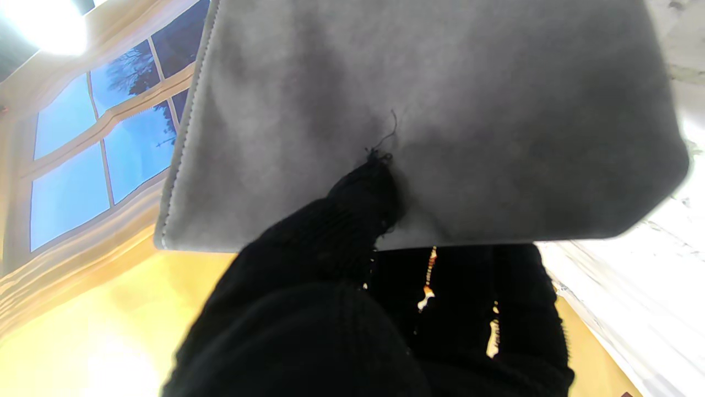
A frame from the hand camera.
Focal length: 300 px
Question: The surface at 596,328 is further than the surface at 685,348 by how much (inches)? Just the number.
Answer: 5.9

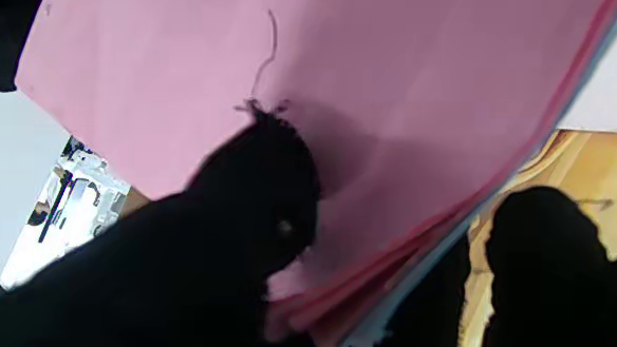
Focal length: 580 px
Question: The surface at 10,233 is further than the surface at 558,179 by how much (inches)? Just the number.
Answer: 24.4

